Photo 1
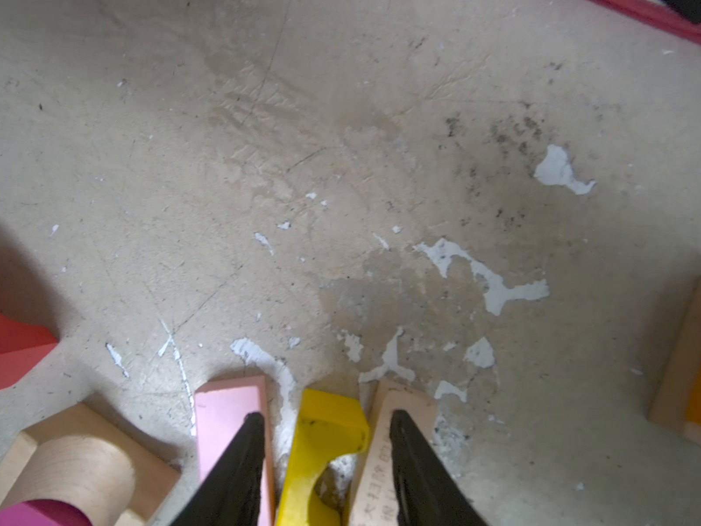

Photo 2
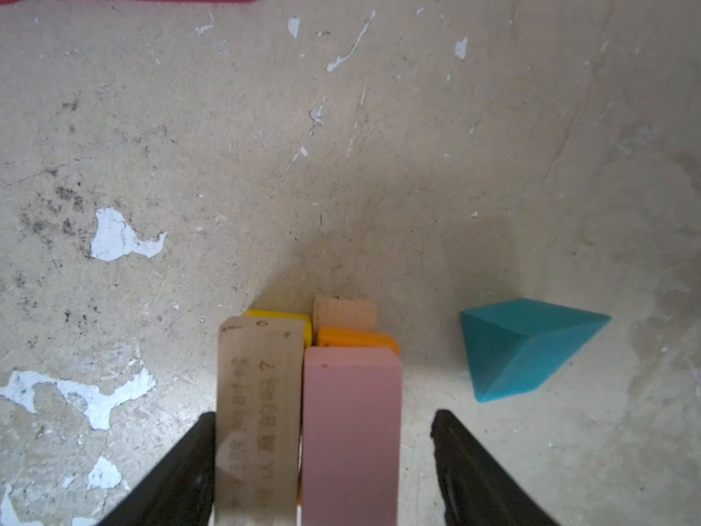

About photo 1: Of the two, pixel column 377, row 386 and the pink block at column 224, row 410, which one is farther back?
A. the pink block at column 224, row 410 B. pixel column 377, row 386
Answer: B
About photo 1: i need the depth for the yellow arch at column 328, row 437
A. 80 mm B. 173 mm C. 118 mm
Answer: C
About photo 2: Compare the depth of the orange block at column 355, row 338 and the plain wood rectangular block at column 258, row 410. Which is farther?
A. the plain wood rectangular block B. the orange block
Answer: B
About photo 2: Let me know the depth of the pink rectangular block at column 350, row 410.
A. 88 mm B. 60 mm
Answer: A
